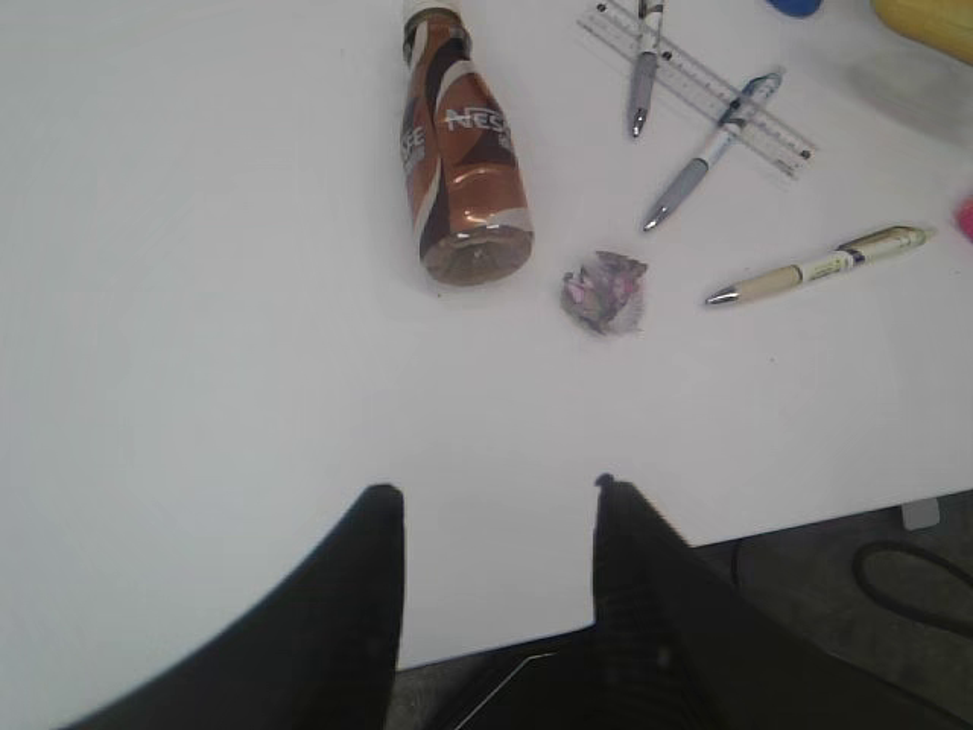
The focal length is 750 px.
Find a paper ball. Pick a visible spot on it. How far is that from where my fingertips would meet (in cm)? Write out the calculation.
Where the fingertips would meet: at (501, 536), depth ≈ 12.0 cm
Paper ball: at (607, 291), depth ≈ 37.8 cm
Ahead = object depth - fingertip depth = 37.8 - 12.0 = 25.8 cm
Right of the fingertips ≈ 5.8 cm
Down from the fingertips ≈ -5.6 cm
Straight-line distance = √(ahead² + right² + down²) = √(25.8² + 5.8² + (-5.6)²) = 27.0 cm
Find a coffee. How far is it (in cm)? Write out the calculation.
Position in the image: (459, 169)
Opposite edges: (400, 153), (510, 130)
Span in pixels = √((510 - 400)² + (153 - 130)²) = 112 px
Real span ≈ 5.6 cm
Distance = focal length · real span / span in pixels = 750 · 5.6 / 112 = 37.5 cm
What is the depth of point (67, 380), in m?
0.352
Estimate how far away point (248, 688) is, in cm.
6.7
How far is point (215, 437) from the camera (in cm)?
35.1
